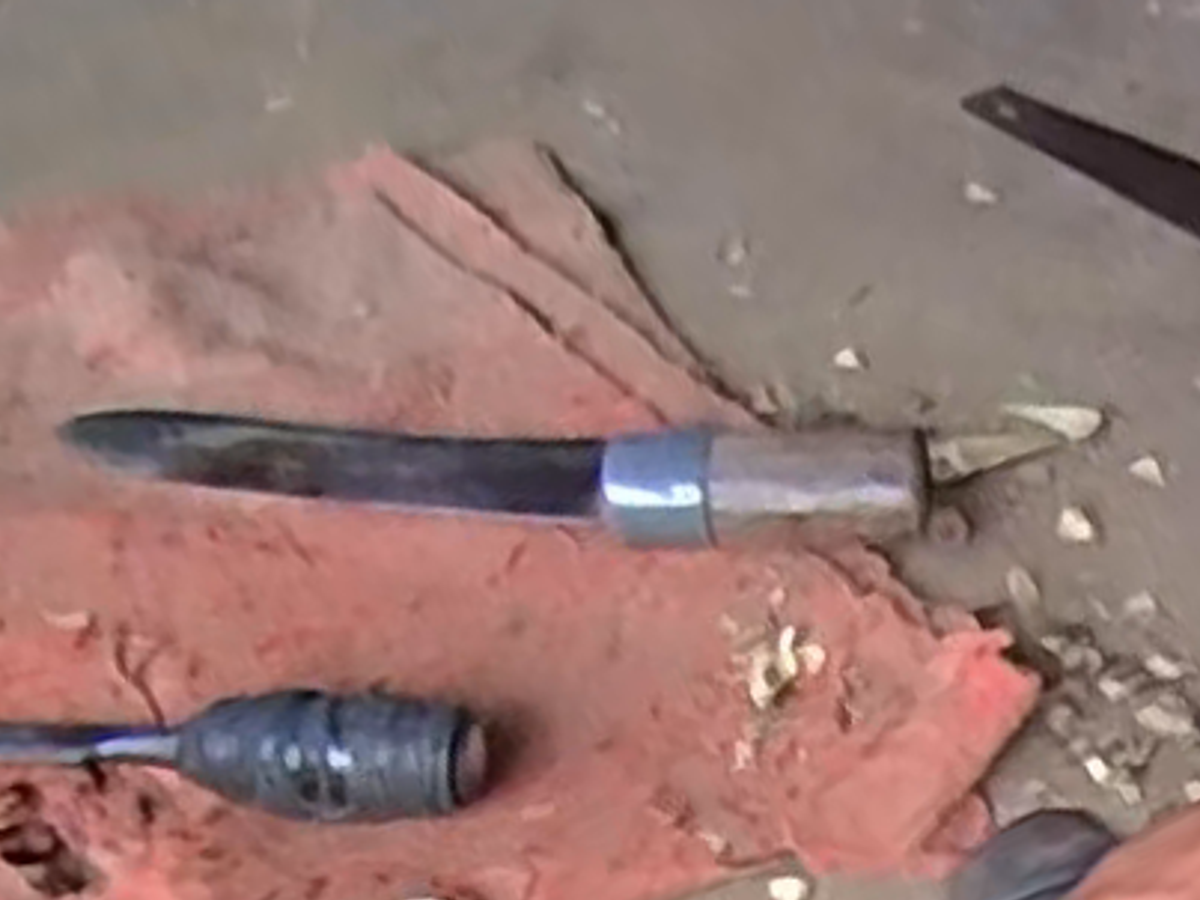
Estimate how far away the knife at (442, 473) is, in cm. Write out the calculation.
Edge pixels: (89, 456), (927, 478)
Physical size across the view ≈ 29.6 cm
Apparent size = sqrt((927 - 89)^2 + (478 - 456)^2) = 838 px
Focal length ≈ 1970 px
Distance from the camera = focal length * physical size / apparent size = 1970 * 29.6 / 838 = 69.6 cm
